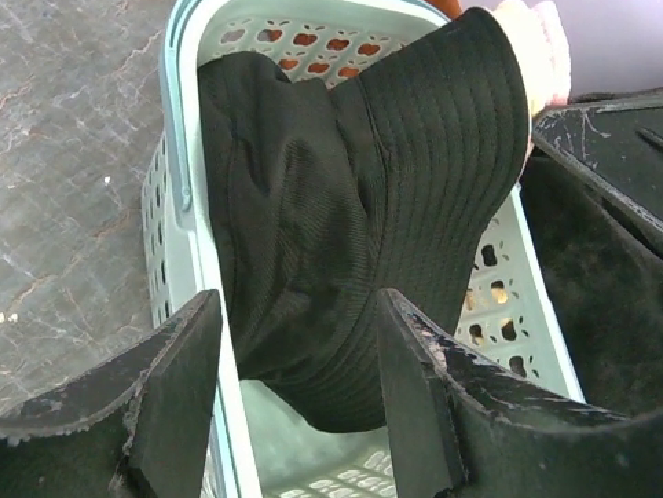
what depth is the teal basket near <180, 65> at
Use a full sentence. The teal basket near <180, 65> sits 215 mm from the camera.
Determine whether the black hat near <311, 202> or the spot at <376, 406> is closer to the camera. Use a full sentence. In this photo, of the black hat near <311, 202> and the spot at <376, 406>, the one closer to the camera is the black hat near <311, 202>.
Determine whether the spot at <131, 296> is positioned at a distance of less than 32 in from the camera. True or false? True
